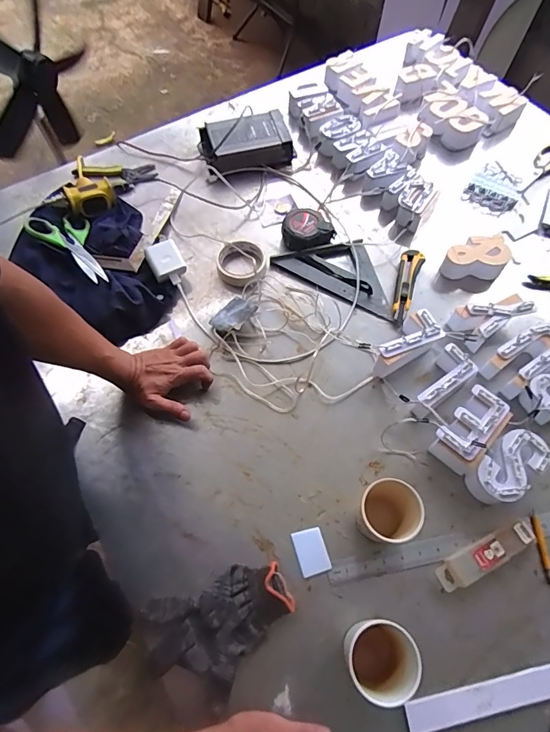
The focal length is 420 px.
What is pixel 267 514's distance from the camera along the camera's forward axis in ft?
1.930

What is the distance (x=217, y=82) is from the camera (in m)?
2.454

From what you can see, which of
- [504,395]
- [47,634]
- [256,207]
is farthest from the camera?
[256,207]

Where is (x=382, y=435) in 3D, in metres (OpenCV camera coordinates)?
(0.161, 0.104, 0.633)

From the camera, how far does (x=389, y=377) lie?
2.222 ft

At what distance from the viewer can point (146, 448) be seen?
64.1cm

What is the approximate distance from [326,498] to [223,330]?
31.0 centimetres

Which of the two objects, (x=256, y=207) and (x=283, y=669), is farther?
(x=256, y=207)

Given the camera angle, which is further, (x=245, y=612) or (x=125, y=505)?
(x=125, y=505)

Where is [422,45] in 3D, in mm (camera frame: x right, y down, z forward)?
(371, -804, 1063)

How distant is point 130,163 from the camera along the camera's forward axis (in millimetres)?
938

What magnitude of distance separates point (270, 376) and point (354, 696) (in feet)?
1.420

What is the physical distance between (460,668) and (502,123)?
1044mm

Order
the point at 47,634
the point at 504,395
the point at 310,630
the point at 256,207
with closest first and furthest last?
the point at 47,634, the point at 310,630, the point at 504,395, the point at 256,207

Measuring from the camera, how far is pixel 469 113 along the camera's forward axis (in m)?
0.918

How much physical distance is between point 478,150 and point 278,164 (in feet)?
1.587

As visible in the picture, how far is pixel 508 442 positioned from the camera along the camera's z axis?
0.592m

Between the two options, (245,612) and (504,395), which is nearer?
(245,612)

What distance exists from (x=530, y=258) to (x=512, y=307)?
19.1cm

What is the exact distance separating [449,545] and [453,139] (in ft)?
2.779

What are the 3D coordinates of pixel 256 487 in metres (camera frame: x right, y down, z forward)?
(-0.026, 0.174, 0.606)

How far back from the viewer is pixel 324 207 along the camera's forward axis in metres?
0.843

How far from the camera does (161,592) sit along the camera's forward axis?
543 mm
